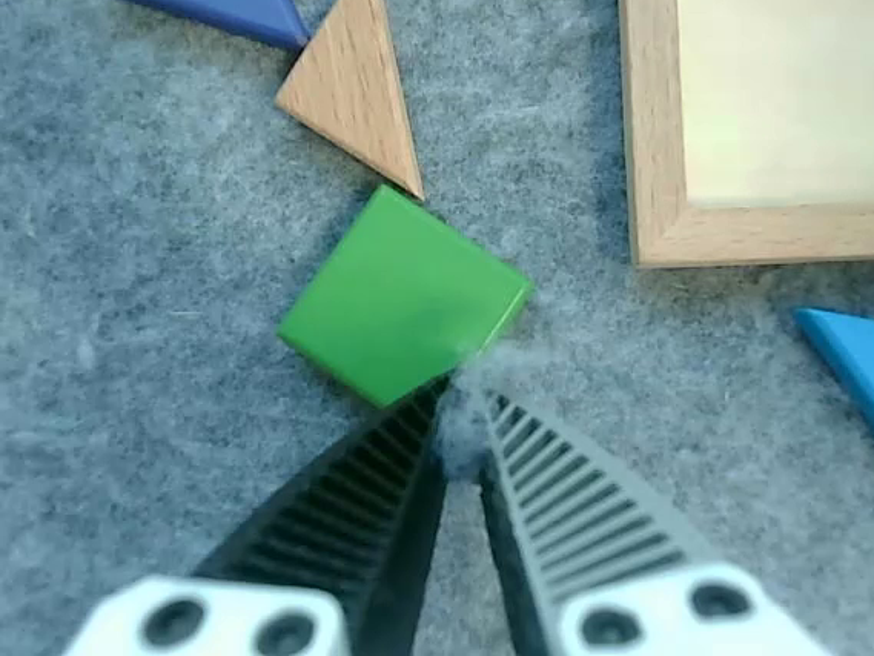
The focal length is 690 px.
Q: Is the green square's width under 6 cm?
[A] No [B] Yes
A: B
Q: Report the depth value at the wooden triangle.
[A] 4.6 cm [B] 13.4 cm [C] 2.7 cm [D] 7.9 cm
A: B
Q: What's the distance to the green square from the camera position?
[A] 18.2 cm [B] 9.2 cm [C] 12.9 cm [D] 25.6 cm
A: C
